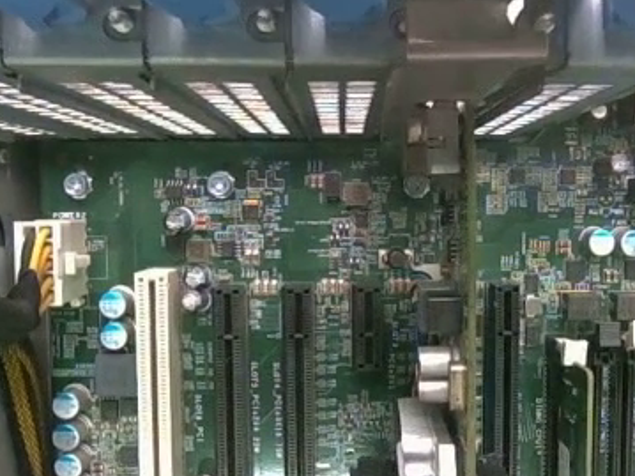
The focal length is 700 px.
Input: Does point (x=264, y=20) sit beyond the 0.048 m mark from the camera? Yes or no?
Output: yes
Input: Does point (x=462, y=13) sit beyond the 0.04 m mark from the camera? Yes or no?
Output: yes
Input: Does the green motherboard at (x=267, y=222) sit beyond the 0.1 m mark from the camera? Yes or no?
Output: yes
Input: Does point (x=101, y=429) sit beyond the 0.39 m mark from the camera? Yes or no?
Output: no
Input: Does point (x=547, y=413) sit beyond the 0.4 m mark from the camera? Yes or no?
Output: no
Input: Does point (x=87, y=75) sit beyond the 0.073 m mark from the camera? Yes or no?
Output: yes
